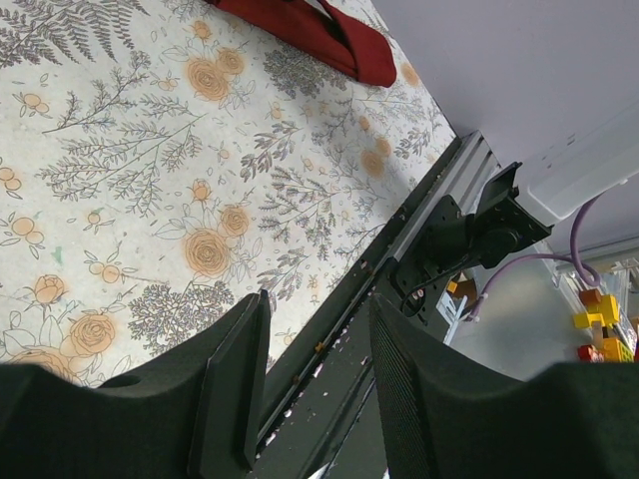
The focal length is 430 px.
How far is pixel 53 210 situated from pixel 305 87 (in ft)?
1.000

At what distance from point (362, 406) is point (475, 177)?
0.445m

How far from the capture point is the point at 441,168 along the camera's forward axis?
2.113ft

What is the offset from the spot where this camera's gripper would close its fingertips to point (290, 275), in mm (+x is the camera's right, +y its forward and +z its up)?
(-26, 253, -14)

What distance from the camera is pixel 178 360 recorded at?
85mm

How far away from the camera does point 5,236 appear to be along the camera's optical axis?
0.270m

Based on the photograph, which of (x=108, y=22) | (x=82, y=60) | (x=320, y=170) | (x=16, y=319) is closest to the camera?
(x=16, y=319)

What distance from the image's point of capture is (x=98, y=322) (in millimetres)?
288

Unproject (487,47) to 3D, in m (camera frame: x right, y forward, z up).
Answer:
(0.266, 0.676, 0.304)

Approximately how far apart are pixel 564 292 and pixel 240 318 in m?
0.824

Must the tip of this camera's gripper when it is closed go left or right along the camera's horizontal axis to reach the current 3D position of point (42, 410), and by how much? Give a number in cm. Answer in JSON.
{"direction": "left", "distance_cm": 2.2}

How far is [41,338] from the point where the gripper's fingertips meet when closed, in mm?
211

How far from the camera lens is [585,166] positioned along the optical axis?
373mm

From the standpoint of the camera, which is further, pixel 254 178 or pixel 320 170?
pixel 320 170

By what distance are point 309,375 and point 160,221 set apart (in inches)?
7.28

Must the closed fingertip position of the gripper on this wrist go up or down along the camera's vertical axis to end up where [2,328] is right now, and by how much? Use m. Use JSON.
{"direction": "down", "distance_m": 0.033}

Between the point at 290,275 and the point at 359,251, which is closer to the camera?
the point at 290,275

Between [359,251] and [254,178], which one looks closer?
[254,178]

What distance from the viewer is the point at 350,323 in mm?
431

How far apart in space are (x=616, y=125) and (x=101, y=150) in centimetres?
41.1

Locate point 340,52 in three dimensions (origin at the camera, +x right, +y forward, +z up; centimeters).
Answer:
(2.6, 52.8, 23.0)

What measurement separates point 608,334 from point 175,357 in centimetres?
95.1

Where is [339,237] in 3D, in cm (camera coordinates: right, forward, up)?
(2.2, 46.0, 0.2)

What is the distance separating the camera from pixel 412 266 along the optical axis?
19.97 inches

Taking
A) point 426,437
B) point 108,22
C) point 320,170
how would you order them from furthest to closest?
point 320,170
point 108,22
point 426,437

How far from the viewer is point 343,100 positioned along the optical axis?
1.753 feet

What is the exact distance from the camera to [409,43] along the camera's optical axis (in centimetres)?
69.9
